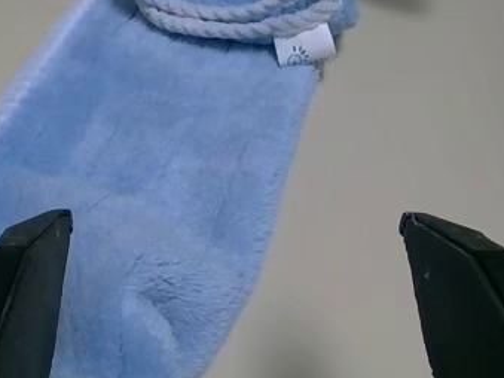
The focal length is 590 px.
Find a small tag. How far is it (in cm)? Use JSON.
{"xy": [307, 48], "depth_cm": 22.8}
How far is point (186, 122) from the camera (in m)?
0.215
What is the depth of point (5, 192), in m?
0.195
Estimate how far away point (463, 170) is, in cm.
20.6
